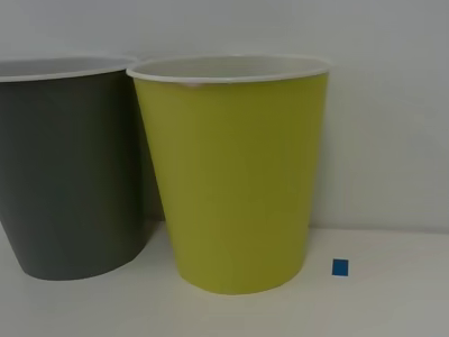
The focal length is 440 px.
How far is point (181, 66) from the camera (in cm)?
51.5
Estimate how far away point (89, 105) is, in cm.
42.7
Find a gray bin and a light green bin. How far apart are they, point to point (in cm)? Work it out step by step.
Gray bin: pixel (66, 187), depth ≈ 45.4 cm
Light green bin: pixel (234, 187), depth ≈ 41.8 cm
Offset in the image plane ≈ 17.5 cm
Depth offset = 45.4 - 41.8 = 3.6 cm
Straight-line distance = √(offset in the image plane² + depth offset²) = √(17.5² + 3.6²) = 17.9 cm
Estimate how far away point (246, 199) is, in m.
0.427
